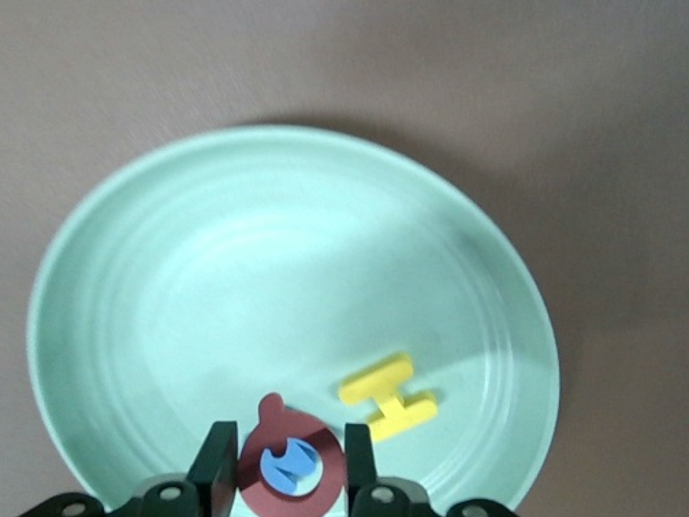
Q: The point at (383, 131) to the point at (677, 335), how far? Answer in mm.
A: 134 millimetres
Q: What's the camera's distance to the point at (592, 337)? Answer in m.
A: Around 0.205 metres.
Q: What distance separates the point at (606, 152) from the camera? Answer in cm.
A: Its depth is about 18.3 centimetres.
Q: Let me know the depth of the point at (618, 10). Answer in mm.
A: The camera is 170 millimetres from the point at (618, 10).
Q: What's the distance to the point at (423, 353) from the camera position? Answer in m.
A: Roughly 0.207 metres.
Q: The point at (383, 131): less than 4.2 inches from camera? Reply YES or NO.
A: NO.
